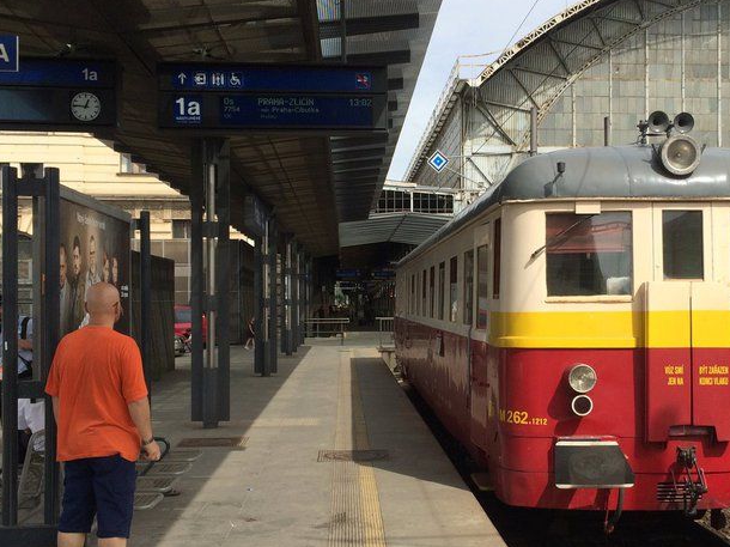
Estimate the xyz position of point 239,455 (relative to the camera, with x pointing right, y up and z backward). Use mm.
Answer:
(-1290, -1891, -9481)

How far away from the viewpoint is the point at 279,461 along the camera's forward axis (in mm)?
9082

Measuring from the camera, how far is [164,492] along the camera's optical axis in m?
7.57

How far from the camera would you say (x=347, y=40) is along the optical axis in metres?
11.8

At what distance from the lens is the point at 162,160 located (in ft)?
51.2

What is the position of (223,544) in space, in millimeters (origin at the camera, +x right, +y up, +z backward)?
(-943, -1810, -6099)

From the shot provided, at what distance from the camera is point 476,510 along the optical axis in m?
6.76

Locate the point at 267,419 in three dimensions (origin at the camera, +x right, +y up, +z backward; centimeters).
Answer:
(-131, -197, -1231)

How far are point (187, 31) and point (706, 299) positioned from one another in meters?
6.27

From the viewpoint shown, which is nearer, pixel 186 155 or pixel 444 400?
pixel 444 400

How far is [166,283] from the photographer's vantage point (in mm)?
19511

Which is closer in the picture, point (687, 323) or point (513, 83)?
point (687, 323)

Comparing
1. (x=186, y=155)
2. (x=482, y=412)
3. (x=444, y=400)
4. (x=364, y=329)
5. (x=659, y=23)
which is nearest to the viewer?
(x=482, y=412)

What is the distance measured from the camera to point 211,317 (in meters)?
11.9

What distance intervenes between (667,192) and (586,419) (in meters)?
1.67

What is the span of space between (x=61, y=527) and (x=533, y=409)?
2.95 metres

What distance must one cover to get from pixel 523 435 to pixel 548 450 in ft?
0.64

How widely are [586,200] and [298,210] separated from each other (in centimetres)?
1683

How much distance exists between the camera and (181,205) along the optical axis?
33.3m

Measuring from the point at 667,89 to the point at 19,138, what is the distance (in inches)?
1105

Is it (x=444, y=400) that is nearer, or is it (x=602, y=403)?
(x=602, y=403)

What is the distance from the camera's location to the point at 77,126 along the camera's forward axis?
986cm

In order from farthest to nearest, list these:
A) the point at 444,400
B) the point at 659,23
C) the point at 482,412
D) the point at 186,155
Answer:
the point at 659,23
the point at 186,155
the point at 444,400
the point at 482,412
